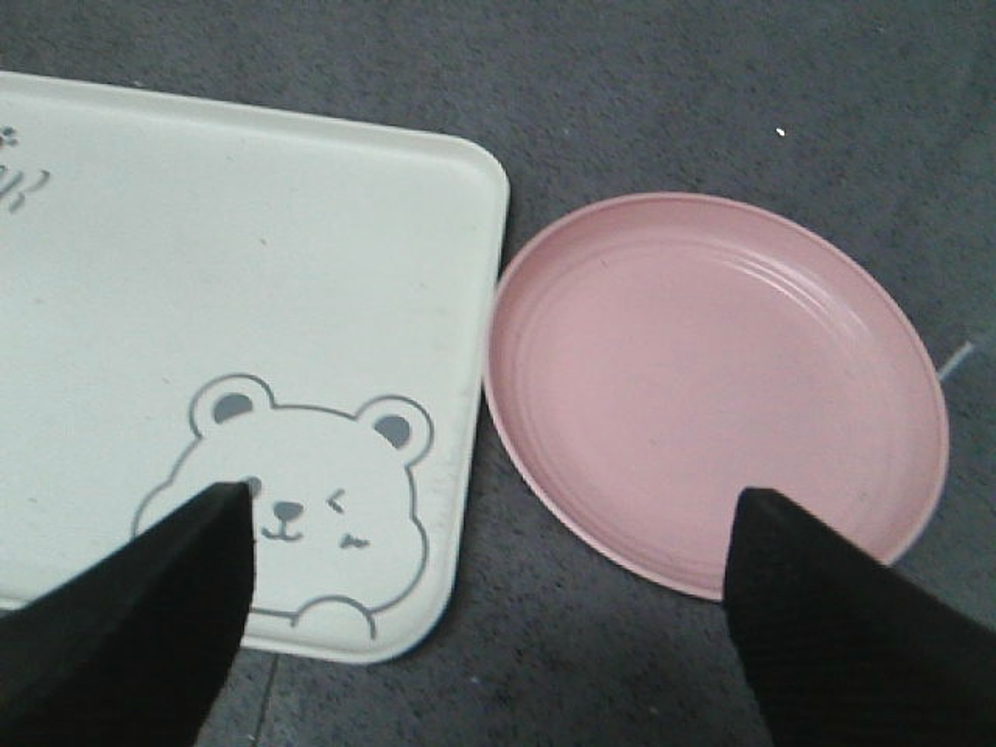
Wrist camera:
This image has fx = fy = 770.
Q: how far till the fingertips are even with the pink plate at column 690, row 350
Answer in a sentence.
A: The remaining forward travel before the fingers are even with the pink plate at column 690, row 350 is 24.0 centimeters.
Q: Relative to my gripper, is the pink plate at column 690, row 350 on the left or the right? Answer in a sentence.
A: In the photo, the pink plate at column 690, row 350 is found to the right of the gripper.
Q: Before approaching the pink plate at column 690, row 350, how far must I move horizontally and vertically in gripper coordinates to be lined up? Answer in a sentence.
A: It's 9.3 centimeters to the right and 6.2 centimeters down in the gripper's frame.
